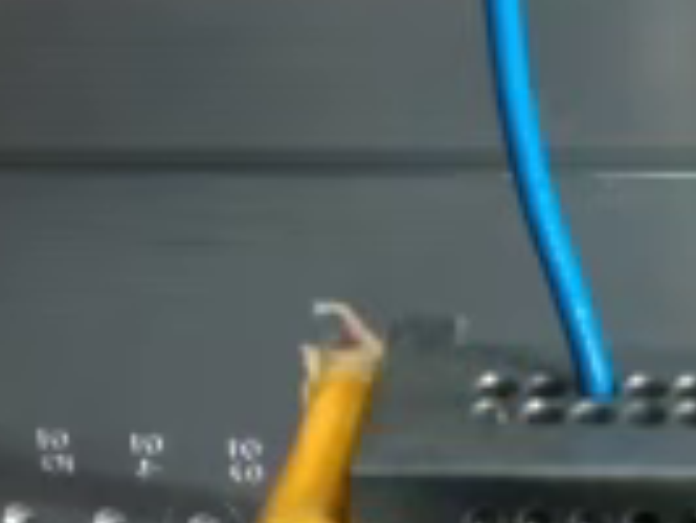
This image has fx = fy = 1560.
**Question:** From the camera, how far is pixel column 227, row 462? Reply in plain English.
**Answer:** Close to 30.3 cm.

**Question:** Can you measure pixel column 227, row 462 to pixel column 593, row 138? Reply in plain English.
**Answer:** About 9.7 cm.

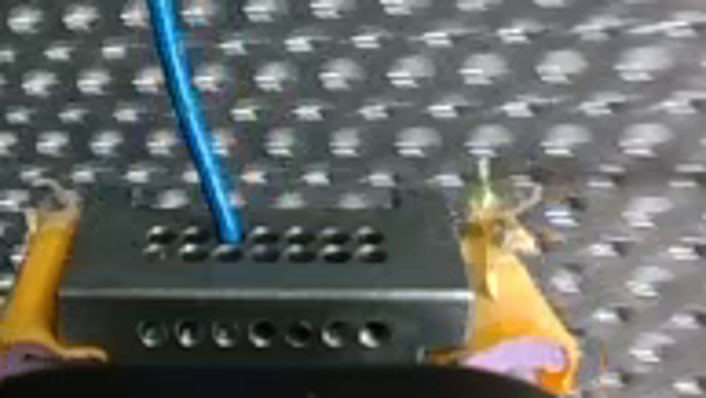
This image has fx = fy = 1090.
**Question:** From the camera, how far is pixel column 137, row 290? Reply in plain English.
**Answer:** Close to 11.1 cm.

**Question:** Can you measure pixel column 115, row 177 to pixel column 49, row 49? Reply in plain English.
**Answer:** About 4.5 cm.

